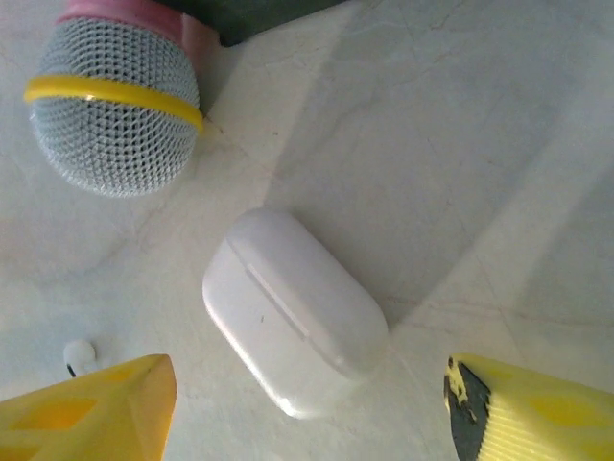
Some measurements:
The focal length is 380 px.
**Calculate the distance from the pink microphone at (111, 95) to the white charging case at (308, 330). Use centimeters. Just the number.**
8.3

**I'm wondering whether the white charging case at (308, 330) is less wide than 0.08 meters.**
Yes

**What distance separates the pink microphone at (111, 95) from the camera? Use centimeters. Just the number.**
10.2

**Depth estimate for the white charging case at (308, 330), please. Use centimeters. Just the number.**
9.8

